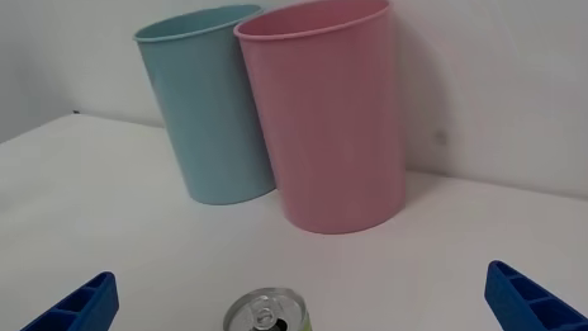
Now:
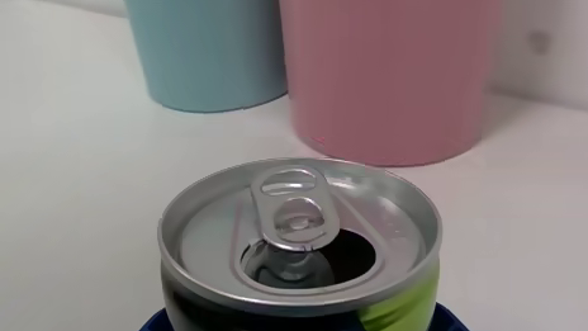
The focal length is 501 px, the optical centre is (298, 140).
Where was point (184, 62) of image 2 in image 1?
[209, 174]
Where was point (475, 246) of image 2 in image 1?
[384, 279]
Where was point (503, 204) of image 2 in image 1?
[406, 252]
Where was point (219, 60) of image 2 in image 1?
[232, 171]
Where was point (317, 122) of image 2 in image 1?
[295, 209]
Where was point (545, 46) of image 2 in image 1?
[444, 140]
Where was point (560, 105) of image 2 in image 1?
[461, 178]
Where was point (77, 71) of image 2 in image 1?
[136, 179]
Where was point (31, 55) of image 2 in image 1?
[100, 168]
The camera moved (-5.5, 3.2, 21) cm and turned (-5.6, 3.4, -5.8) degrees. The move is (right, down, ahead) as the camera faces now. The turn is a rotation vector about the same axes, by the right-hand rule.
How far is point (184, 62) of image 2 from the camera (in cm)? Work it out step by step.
Match in image 1: (209, 174)
Lens distortion: small
Without the rotation = (209, 174) rotated by (5.6, -3.4, 5.8) degrees = (178, 114)
Parallax in y = 114 − 62 = 52 px
Pixels from centre = 114 − 140 = -26 px
Depth = (focal length × move down − pixels from centre × move ahead) / parallax = (501 × 3.2 − (-26) × 21) / 52 = (1603.2 − (-546)) / 52 = 2149.2 / 52 = 41.3 cm
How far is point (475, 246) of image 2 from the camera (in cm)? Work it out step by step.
Match in image 1: (384, 279)
Lens distortion: small
Without the rotation = (384, 279) rotated by (5.6, -3.4, 5.8) degrees = (341, 233)
Parallax in x = 341 − 475 = -134 px
Pixels from centre = 341 − 298 = 43 px
Depth = (focal length × move right − pixels from centre × move ahead) / parallax = (501 × (-5.5) − 43 × 21) / (-134) = (-2755.5 − 903) / (-134) = -3658.5 / (-134) = 27.3 cm
